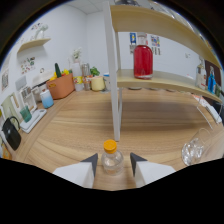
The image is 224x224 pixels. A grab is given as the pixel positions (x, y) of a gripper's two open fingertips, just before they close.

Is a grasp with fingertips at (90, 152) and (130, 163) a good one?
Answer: Yes

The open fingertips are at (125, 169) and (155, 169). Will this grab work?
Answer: No

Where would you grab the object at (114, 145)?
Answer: [[92, 160], [131, 152]]

